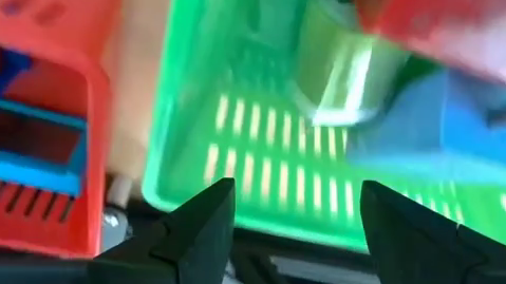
### Horizontally speaking, is the blue block at (x=463, y=136) right of the tool tip? Return a boolean.
true

### How far across, left or right, is the red block at (x=473, y=4) from the jaws? (Unit: cm)
3.3 cm to the right

### Measure the sideways offset of the pale cylinder at (x=340, y=57) from the jaws. (Unit: cm)
1.2 cm to the right

### The pale cylinder at (x=340, y=57): how far in front of the fingers, along the direction the hand points? (Unit: cm)
0.5 cm

